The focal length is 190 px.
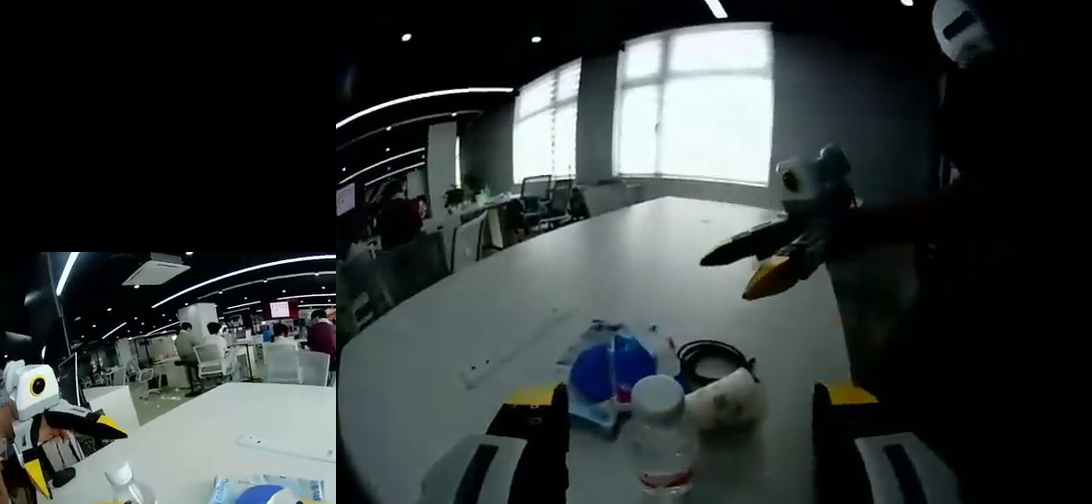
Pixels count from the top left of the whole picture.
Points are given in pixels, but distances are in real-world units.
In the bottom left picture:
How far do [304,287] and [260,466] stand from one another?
5425 mm

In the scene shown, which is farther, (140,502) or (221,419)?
(221,419)

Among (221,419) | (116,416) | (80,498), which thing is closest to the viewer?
(80,498)

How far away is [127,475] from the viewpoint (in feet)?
0.678

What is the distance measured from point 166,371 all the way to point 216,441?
14.270 ft

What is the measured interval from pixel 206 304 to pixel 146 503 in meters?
5.364

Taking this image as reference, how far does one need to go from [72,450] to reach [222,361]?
2.199 meters

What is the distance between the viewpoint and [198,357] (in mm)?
2882

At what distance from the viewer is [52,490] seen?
1.566 ft

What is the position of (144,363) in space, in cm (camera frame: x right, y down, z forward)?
(-71.0, -44.6, 576.7)

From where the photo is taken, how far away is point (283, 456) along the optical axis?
37.6 cm

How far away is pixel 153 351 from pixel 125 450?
16.804 ft

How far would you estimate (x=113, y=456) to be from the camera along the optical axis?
615mm

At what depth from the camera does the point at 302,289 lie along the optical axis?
12.656 ft

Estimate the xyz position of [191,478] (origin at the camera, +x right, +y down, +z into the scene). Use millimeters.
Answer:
(49, 231, 403)

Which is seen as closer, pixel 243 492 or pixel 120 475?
pixel 120 475

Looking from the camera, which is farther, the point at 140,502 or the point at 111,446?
the point at 111,446

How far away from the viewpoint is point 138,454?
589mm

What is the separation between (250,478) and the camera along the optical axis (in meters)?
0.327

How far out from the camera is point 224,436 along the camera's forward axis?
0.556 m

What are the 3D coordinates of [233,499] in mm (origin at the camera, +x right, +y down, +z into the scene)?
(116, 223, 292)

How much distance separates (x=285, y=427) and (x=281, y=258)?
376.0cm

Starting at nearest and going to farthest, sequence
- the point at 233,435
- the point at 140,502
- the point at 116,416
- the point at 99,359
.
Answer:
the point at 140,502
the point at 233,435
the point at 116,416
the point at 99,359
